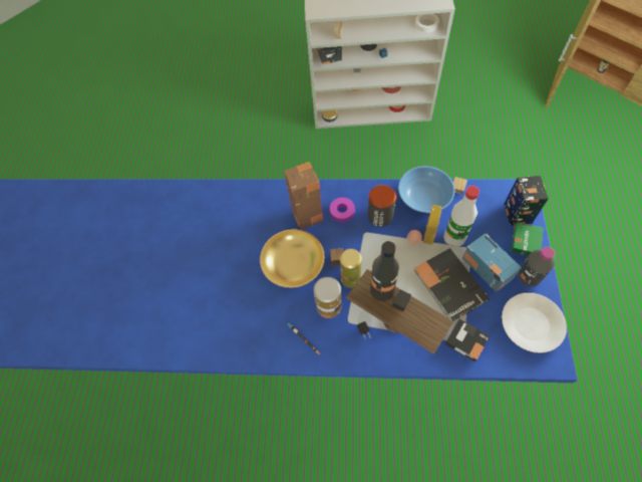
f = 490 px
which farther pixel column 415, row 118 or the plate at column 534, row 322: pixel column 415, row 118
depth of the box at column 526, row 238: 4 feet
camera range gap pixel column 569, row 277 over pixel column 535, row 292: 3 feet
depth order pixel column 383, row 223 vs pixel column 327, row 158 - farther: pixel column 327, row 158
